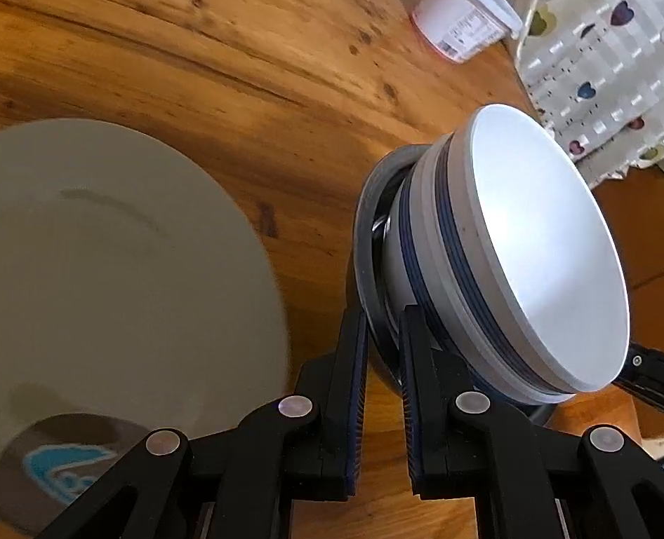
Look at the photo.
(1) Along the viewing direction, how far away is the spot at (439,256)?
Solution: 113 millimetres.
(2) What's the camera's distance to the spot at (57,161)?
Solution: 132 millimetres.
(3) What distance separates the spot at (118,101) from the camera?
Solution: 188 millimetres.
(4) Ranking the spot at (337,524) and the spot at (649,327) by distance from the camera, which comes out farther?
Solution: The spot at (649,327).
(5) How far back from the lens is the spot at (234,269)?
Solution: 161 millimetres.
